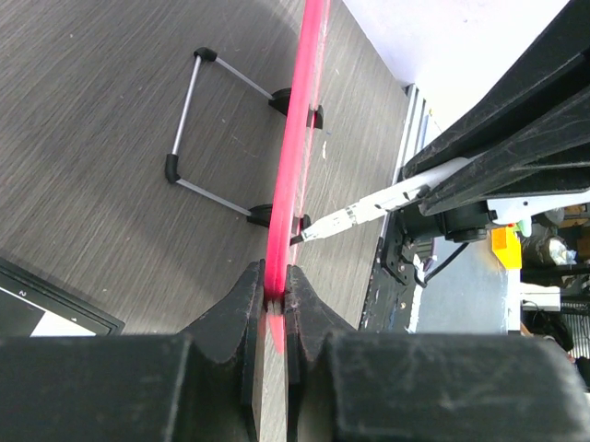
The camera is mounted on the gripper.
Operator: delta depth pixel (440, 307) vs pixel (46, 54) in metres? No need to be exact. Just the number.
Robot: 0.39
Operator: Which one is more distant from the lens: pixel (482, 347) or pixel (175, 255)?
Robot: pixel (175, 255)
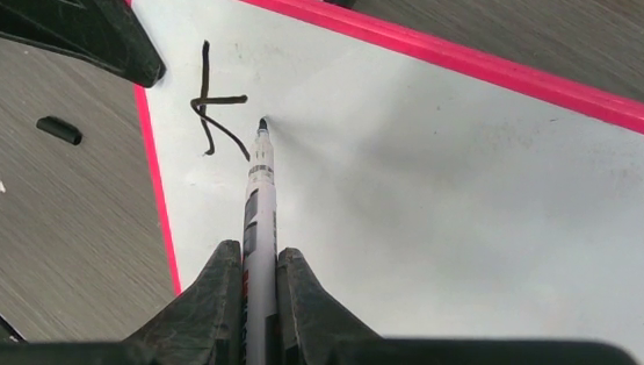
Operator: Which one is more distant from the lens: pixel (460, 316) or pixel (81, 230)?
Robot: pixel (81, 230)
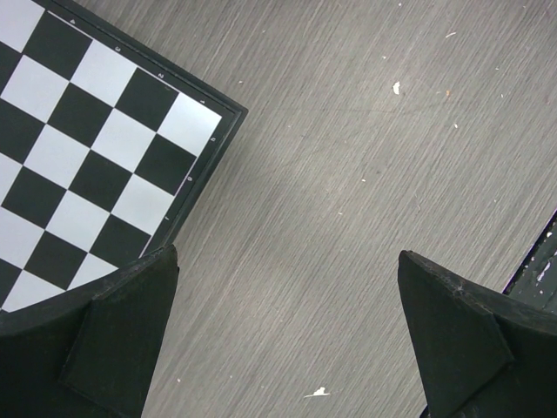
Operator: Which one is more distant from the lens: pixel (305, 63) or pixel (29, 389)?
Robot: pixel (305, 63)
